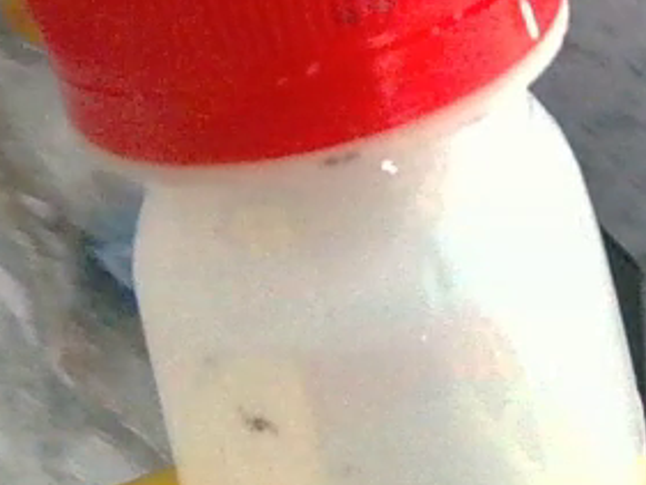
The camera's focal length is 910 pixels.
Q: Determine whether the point at x=171, y=247 is positioned at a distance of less than 80 mm from the camera.
A: yes
Q: Determine whether the point at x=90, y=339 is positioned at a distance of less than 200 mm from the camera.
A: no
Q: Determine whether the point at x=465, y=474 is positioned at a distance of less than 120 mm from the camera.
A: yes
Q: Determine whether the point at x=65, y=122 is positioned at a distance of less than 300 mm from the camera.
A: no
Q: Determine whether the point at x=100, y=40 is positioned at a distance of less than 24 mm from the camera.
A: no
